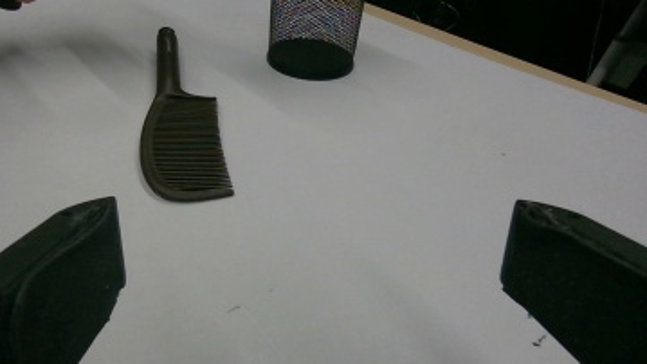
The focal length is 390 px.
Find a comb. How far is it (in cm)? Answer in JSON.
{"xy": [181, 141], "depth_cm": 25.5}
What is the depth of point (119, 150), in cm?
25.1
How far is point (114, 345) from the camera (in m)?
0.15
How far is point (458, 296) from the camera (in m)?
0.18
